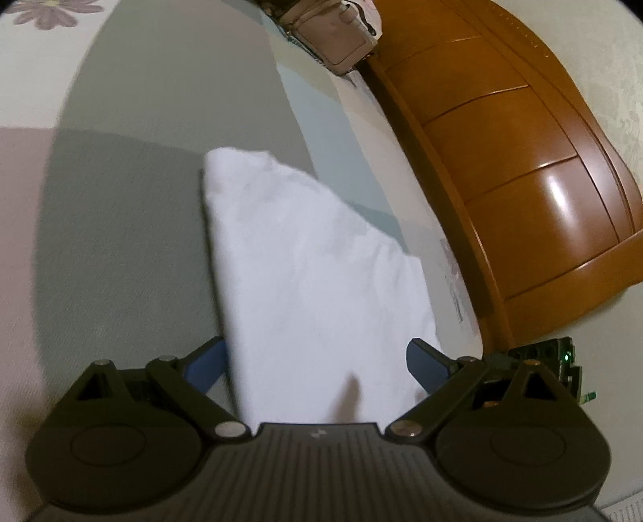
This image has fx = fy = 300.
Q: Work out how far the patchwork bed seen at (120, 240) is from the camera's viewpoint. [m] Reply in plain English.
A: The z-distance from the camera to the patchwork bed seen at (120, 240) is 0.119 m.
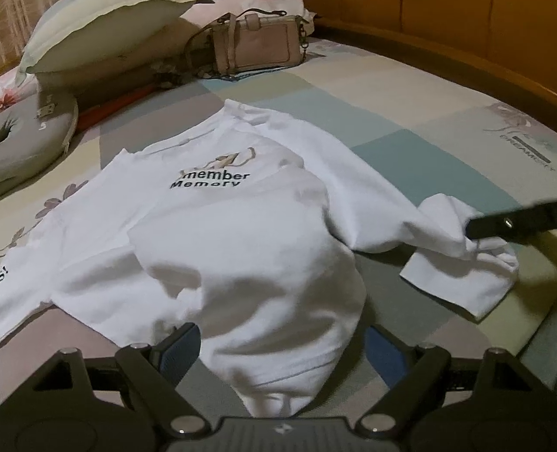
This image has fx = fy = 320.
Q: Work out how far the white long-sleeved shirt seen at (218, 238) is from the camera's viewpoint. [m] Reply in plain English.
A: The z-distance from the camera to the white long-sleeved shirt seen at (218, 238) is 0.182 m.
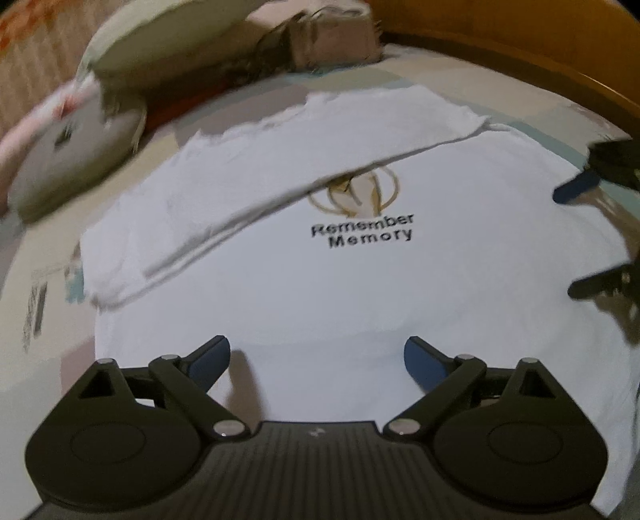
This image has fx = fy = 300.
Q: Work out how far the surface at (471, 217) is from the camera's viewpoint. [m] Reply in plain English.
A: The z-distance from the camera to the surface at (471, 217) is 0.202 m.
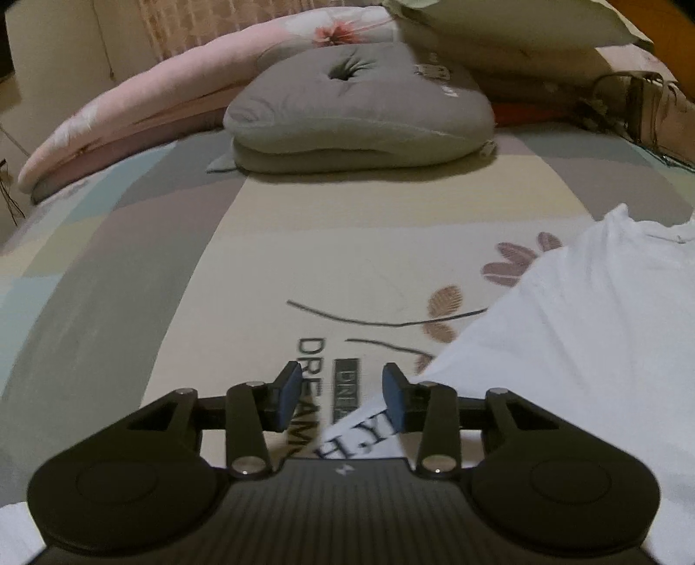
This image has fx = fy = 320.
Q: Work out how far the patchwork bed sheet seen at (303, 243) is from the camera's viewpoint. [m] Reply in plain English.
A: The z-distance from the camera to the patchwork bed sheet seen at (303, 243) is 0.250 m.
